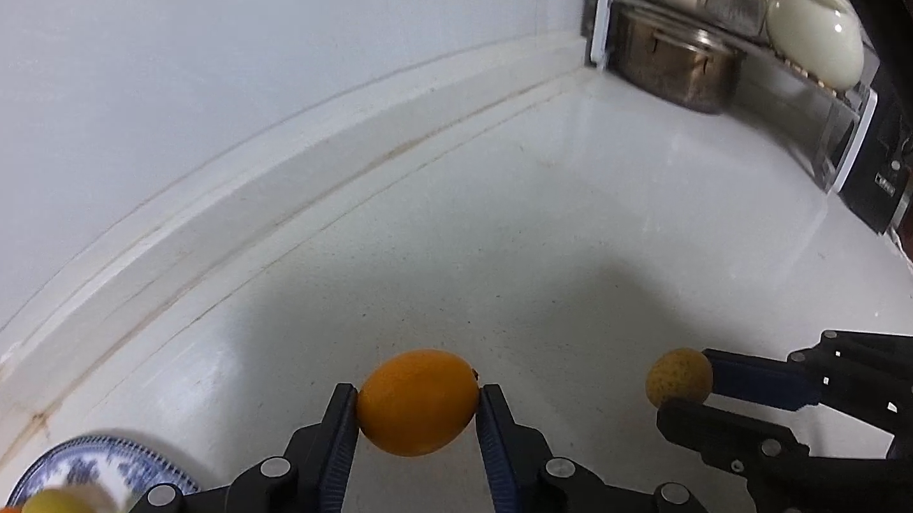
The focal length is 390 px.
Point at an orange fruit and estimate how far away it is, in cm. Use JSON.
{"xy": [419, 398], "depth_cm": 10.2}
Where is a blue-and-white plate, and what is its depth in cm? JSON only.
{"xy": [108, 470], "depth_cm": 13.3}
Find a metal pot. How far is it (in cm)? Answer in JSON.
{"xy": [678, 62], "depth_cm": 32.9}
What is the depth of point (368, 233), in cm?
23.9
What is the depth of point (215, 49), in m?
0.163
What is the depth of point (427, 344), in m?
0.185
